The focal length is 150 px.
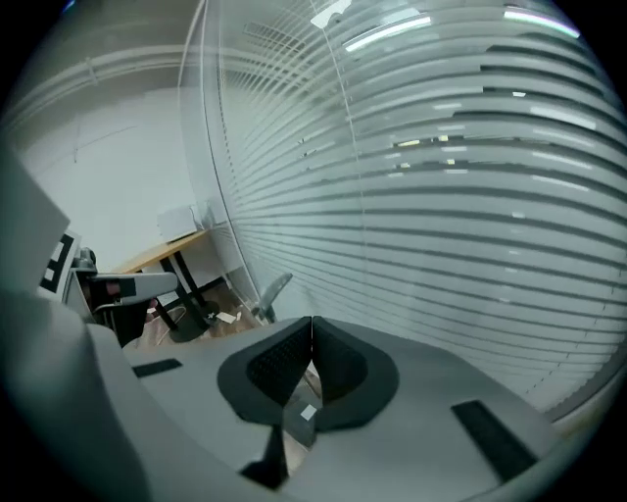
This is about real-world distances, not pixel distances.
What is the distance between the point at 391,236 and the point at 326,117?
165 mm

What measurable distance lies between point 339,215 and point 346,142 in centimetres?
9.1

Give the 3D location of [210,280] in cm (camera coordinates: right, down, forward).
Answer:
(-109.2, 34.3, 133.7)

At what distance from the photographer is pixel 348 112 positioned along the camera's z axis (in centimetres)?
12.8

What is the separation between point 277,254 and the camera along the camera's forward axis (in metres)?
0.369

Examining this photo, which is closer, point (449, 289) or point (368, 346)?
point (368, 346)

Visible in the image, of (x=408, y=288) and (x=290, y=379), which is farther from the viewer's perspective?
(x=408, y=288)

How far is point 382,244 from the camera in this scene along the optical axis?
169mm

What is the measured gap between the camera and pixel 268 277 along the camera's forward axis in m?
0.479

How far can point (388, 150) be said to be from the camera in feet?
0.401

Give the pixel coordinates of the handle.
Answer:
(274, 289)

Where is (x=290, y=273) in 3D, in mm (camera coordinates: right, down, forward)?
(-61, 62, 360)

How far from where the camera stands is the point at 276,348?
2.73 inches

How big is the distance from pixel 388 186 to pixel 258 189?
284 mm

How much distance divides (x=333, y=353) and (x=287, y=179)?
248mm

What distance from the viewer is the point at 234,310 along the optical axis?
110.0cm

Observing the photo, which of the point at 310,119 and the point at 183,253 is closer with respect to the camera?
the point at 310,119

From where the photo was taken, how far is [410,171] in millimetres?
117
